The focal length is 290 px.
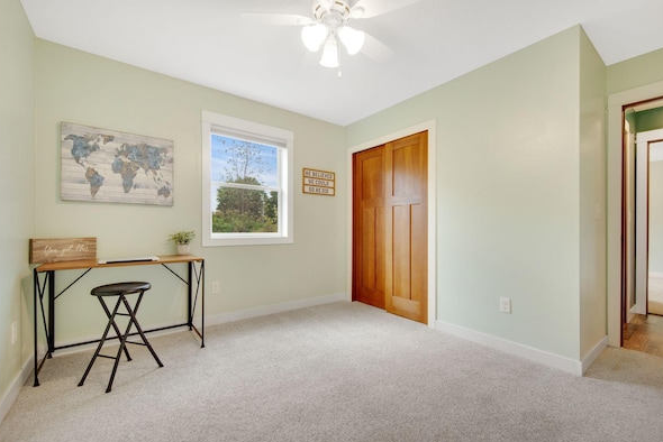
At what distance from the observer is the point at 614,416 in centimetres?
159

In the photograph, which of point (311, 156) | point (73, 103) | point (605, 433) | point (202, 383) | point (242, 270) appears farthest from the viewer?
point (311, 156)

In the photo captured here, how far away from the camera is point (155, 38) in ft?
7.44

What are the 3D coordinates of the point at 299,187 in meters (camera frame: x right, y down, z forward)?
(-0.40, -0.42, 3.71)

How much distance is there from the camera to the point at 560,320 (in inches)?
84.4

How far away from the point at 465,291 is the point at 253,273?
7.32 feet

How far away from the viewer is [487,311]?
2.57m

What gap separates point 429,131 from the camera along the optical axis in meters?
3.06

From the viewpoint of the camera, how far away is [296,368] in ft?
7.07

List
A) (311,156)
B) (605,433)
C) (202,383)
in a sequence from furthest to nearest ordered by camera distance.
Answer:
1. (311,156)
2. (202,383)
3. (605,433)

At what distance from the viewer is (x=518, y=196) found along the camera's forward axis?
2383 millimetres

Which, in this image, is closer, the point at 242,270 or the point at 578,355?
the point at 578,355

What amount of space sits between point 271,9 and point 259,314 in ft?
9.44

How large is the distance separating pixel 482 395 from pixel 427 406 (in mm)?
391

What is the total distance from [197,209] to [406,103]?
2548 millimetres

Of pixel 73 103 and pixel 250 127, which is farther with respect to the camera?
pixel 250 127

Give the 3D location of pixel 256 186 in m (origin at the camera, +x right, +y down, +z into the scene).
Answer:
(-0.89, -0.41, 3.50)

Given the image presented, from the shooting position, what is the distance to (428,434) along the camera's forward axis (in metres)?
1.46

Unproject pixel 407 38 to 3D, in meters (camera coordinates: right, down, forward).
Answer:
(0.58, -1.39, 2.24)

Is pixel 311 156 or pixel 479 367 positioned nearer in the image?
pixel 479 367

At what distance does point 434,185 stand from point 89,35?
3.17m

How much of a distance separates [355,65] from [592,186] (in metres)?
2.17

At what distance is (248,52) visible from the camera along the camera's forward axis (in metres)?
2.43
